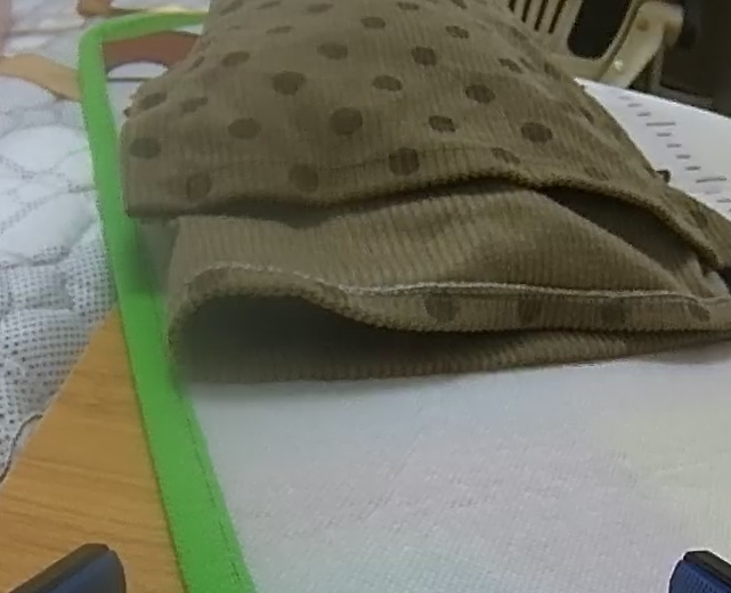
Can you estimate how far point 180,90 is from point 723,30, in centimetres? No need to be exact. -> About 208 cm.
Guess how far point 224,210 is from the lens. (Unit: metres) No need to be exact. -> About 0.23 m.
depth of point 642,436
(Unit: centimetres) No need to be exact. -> About 20 cm.
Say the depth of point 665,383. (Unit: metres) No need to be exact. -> About 0.22 m.
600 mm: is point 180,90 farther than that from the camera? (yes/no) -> No.
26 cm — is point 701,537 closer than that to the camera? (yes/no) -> Yes.
